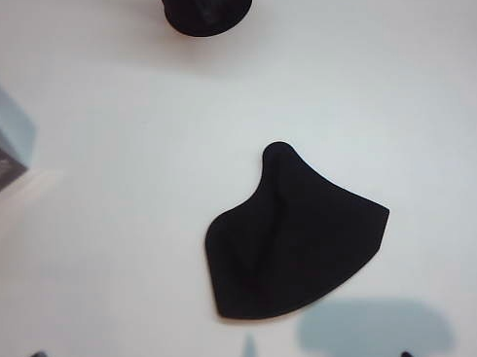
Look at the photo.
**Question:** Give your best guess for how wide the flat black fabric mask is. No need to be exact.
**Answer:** around 91 mm

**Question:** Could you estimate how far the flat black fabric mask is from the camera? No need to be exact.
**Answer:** around 302 mm

